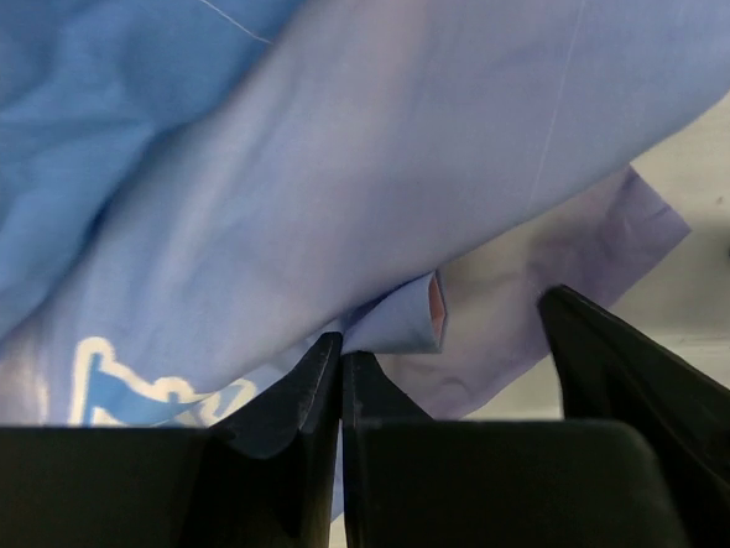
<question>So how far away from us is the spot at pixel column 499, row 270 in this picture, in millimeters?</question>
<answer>172 millimeters.</answer>
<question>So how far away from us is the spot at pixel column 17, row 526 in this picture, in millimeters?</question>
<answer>29 millimeters.</answer>
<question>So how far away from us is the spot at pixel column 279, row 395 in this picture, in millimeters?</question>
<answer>93 millimeters.</answer>
